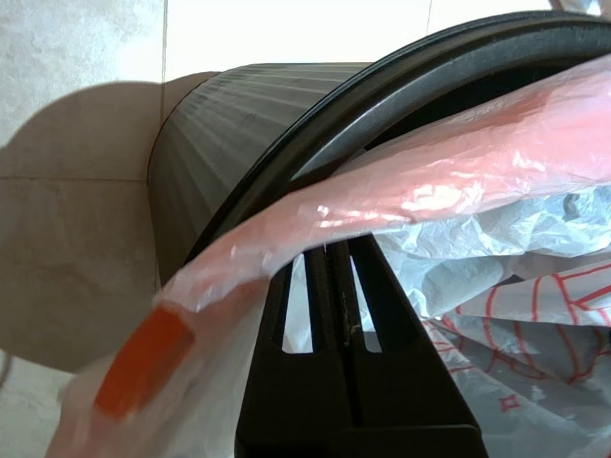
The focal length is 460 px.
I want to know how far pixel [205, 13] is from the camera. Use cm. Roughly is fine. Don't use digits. forty-two centimetres
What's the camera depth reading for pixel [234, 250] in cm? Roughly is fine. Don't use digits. eleven centimetres
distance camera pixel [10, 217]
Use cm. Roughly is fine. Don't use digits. thirty-seven centimetres
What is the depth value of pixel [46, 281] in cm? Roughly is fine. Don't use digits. thirty-nine centimetres
